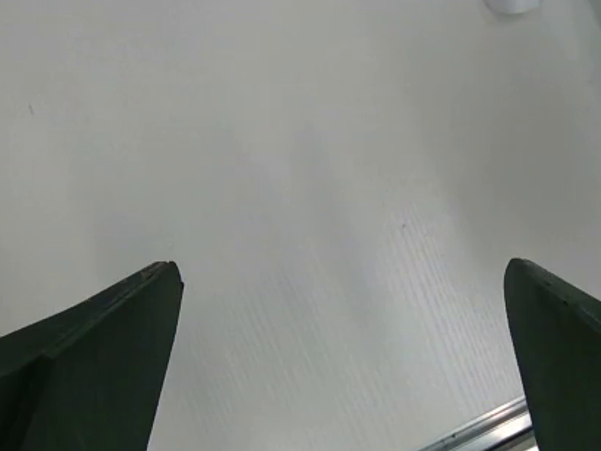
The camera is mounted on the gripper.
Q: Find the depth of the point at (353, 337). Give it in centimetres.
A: 34.9 cm.
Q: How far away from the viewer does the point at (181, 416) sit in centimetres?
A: 33.3 cm.
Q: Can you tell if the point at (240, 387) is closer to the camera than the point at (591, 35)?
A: Yes.
